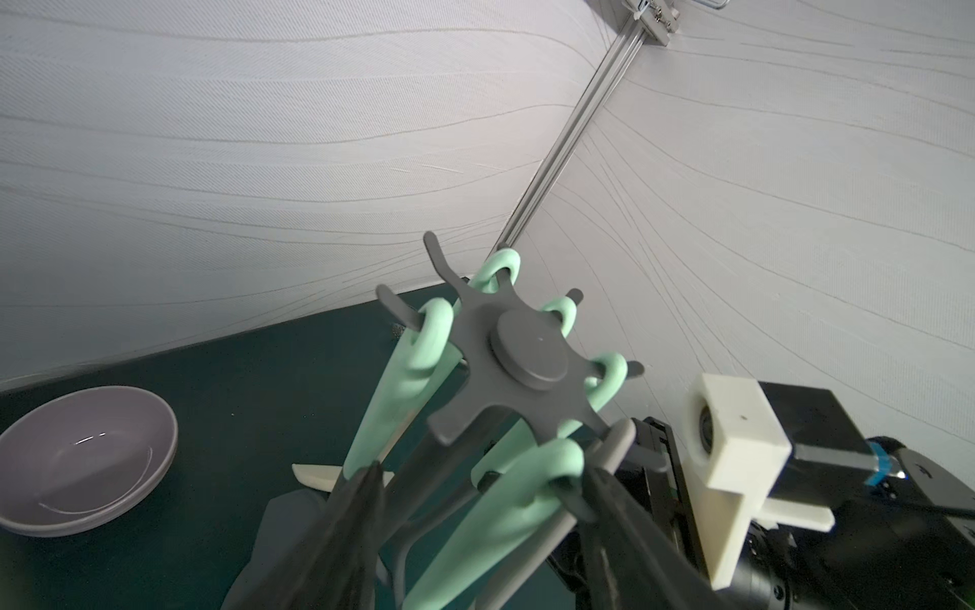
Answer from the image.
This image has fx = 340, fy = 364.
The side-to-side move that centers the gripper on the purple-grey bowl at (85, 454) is 369 millimeters to the left.
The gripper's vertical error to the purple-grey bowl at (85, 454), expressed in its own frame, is 179 millimeters down.
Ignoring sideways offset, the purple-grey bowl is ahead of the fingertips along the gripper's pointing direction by 158 millimeters.
